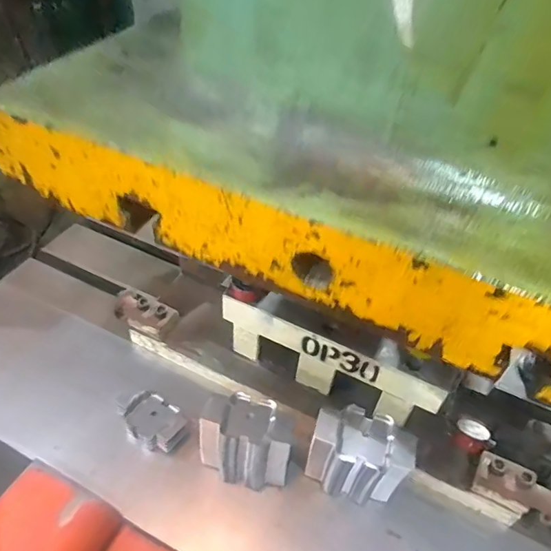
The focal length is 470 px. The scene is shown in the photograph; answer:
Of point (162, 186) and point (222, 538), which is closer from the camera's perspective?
point (162, 186)

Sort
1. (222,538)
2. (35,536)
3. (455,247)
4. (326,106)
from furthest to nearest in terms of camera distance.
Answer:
(222,538), (35,536), (326,106), (455,247)

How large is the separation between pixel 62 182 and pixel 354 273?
0.843ft

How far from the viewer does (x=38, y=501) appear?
496 mm

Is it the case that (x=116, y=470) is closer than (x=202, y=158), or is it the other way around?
(x=202, y=158)

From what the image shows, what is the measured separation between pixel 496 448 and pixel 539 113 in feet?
1.43

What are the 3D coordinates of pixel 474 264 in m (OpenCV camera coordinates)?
(0.117, -0.006, 0.281)

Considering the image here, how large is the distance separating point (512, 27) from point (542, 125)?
5.9 centimetres

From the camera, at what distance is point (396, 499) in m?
0.56

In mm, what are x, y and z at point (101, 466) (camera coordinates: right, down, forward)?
(-215, 236, 575)

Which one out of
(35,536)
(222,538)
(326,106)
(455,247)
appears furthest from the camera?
(222,538)

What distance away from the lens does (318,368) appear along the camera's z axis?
1.973ft

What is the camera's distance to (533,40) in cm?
26.2

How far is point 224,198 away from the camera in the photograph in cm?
32.2

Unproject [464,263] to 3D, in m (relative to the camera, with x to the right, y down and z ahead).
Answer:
(0.111, -0.007, 0.281)

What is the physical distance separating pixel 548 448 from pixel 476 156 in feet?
1.60

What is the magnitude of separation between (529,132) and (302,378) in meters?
0.42

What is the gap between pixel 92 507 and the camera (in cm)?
51.0

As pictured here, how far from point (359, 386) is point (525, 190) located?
0.36 meters

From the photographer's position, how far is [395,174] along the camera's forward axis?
1.056 ft

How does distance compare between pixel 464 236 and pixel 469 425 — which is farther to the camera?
pixel 469 425

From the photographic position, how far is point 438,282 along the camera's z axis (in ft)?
0.94

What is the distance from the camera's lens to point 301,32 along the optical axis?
31.4 cm
